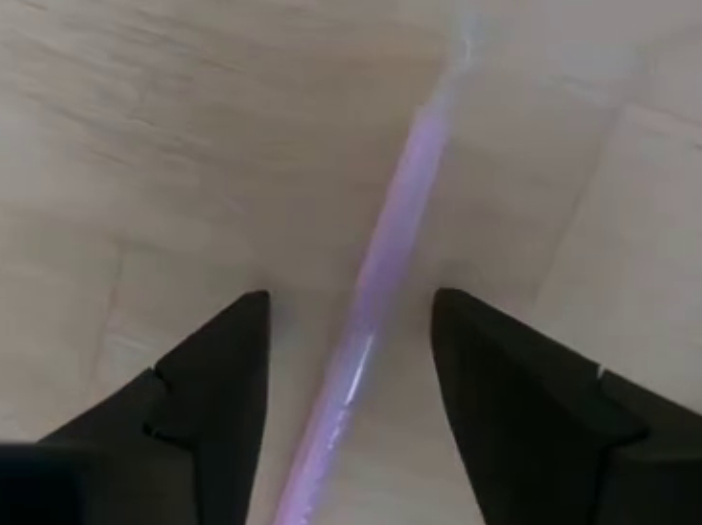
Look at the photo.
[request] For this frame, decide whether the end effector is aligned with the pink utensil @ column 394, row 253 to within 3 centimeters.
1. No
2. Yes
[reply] 2
